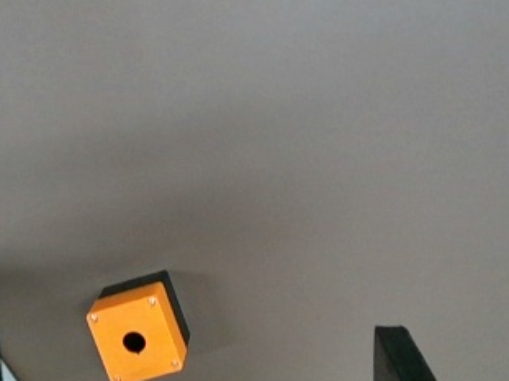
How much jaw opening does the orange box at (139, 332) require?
around 8.6cm
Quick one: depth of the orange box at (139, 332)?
around 61.3cm
